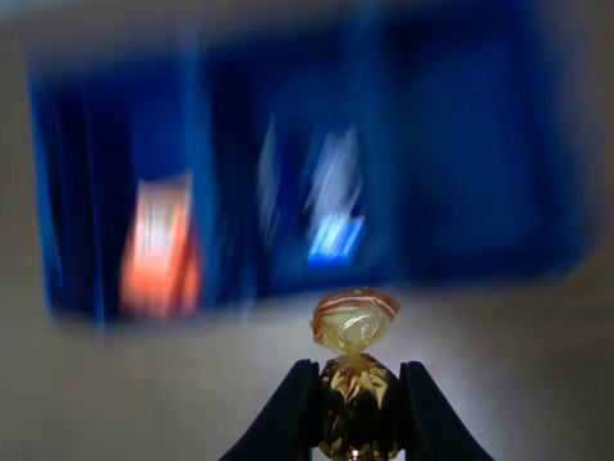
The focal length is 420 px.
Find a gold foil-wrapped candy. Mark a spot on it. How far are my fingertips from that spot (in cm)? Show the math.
Where the fingertips would meet: pixel (368, 363), depth ≈ 9.9 cm
Gold foil-wrapped candy: pixel (354, 322), depth ≈ 8.9 cm
Forward = object depth − fingertip depth = 8.9 − 9.9 = -1.0 cm
Right of the fingertips ≈ -0.3 cm
Down from the fingertips ≈ -1.2 cm
Straight-line distance = √(forward² + right² + down²) = √((-1.0)² + (-0.3)² + (-1.2)²) = 1.6 cm
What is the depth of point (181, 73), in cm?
27.9
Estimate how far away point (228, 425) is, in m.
0.290
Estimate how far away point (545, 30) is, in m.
0.287
